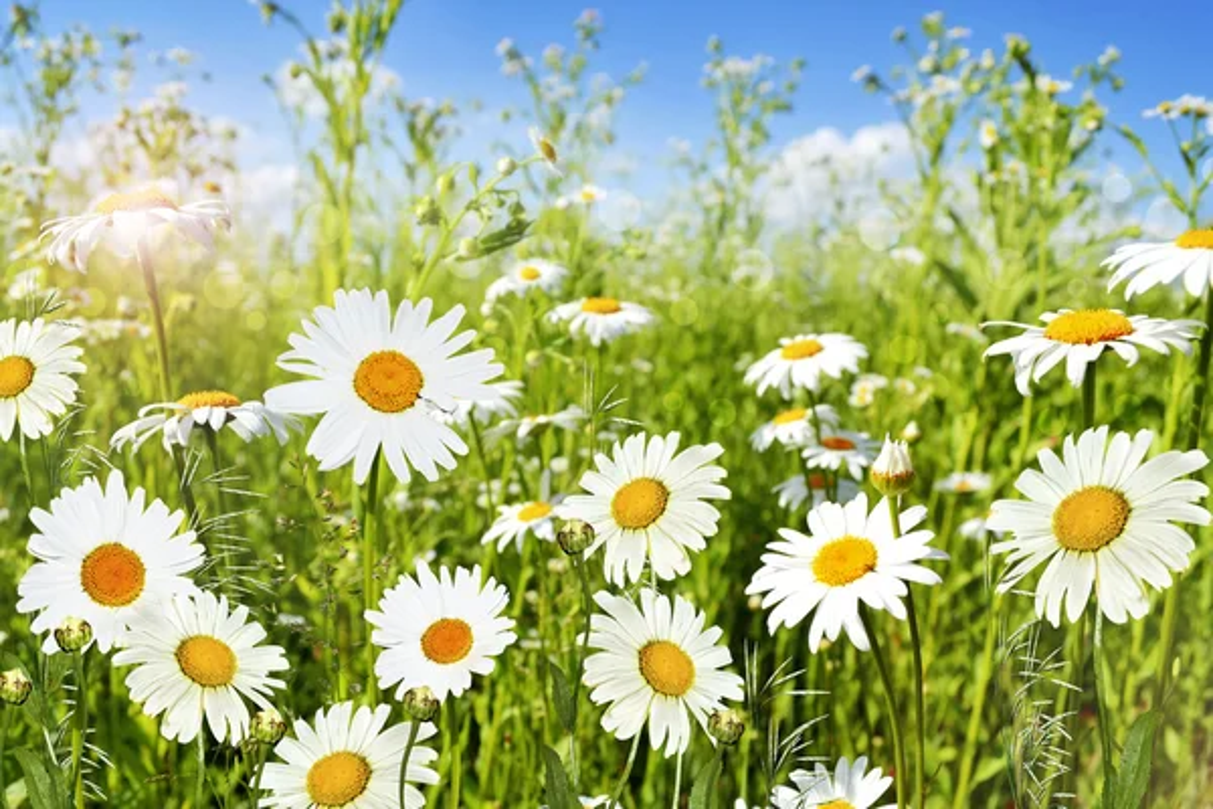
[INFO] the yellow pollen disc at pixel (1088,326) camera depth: 12.5 inches
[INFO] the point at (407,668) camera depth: 11.3 inches
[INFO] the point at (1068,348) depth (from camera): 12.4 inches
